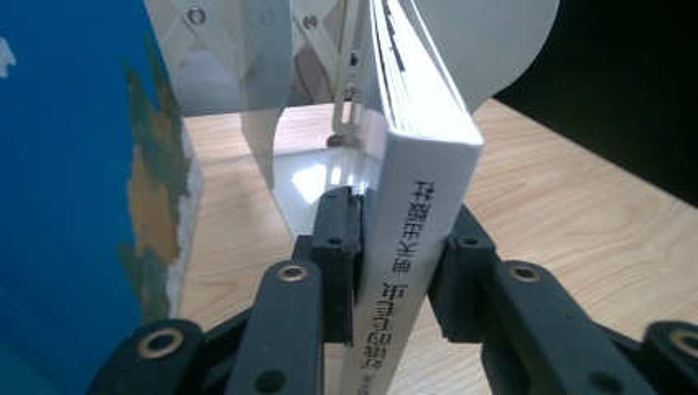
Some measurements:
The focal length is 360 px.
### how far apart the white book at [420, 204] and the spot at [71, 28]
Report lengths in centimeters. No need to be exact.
12cm

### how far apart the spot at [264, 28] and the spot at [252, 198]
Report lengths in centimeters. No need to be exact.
11cm

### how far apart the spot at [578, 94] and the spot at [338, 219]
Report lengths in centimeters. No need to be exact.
112cm

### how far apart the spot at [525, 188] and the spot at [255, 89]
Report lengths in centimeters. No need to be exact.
24cm

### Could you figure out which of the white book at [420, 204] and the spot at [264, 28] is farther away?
The spot at [264, 28]

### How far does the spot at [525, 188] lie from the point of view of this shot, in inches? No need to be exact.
12in

